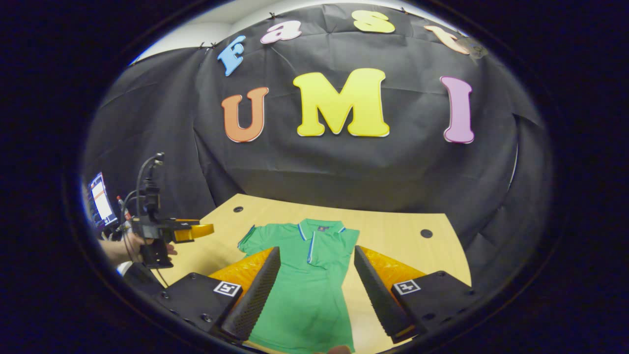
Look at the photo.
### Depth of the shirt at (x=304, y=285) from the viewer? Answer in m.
0.338 metres

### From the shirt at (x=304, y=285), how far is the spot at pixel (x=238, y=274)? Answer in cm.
34.8 centimetres

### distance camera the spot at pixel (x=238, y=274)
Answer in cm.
8.7 centimetres

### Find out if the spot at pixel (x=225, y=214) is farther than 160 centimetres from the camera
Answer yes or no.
No

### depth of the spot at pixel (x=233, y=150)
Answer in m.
0.749 metres

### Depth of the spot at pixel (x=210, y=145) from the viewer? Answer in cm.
76.7 centimetres

